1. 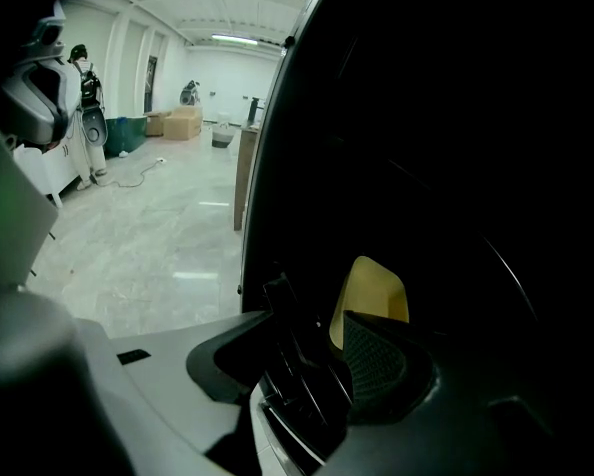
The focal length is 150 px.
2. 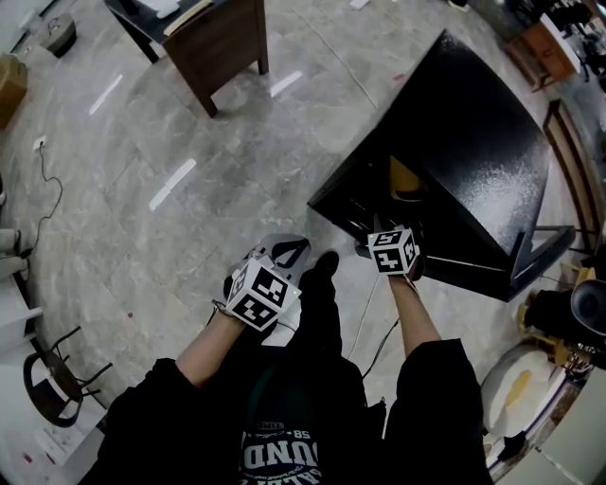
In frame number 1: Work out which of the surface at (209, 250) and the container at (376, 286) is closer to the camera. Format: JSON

{"estimate": "container at (376, 286)"}

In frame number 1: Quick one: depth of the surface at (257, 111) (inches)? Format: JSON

{"estimate_in": 35.9}

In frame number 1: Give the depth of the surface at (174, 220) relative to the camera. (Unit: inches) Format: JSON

{"estimate_in": 41.8}

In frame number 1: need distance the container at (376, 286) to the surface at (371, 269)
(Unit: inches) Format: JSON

{"estimate_in": 1.3}

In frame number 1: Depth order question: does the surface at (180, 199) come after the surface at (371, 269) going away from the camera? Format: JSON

{"estimate": true}

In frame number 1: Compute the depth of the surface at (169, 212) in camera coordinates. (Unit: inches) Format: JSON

{"estimate_in": 43.3}

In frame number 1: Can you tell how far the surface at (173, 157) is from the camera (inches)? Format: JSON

{"estimate_in": 70.2}

